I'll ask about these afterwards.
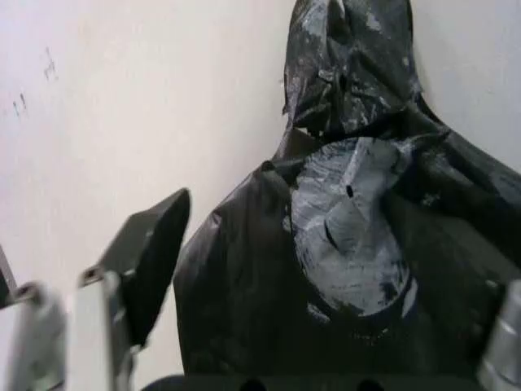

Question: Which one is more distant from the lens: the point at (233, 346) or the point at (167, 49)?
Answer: The point at (167, 49).

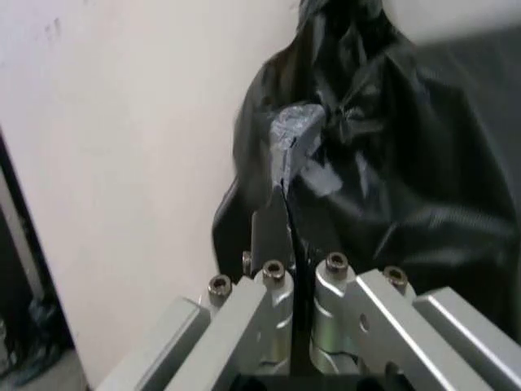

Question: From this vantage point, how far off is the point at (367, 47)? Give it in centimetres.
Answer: 18.9 cm.

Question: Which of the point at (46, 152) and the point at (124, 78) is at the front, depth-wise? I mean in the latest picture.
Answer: The point at (124, 78).

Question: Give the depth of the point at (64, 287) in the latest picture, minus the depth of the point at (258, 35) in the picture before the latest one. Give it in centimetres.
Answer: 48.0 cm.

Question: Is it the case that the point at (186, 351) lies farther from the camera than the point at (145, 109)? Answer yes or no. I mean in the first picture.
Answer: No.

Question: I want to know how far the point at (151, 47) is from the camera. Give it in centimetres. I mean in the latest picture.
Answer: 34.2 cm.

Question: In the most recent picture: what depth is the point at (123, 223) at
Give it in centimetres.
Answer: 46.8 cm.

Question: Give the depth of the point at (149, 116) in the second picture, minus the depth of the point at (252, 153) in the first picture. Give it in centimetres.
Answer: 16.2 cm.

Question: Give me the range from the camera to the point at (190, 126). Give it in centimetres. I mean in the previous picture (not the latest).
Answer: 23.6 cm.

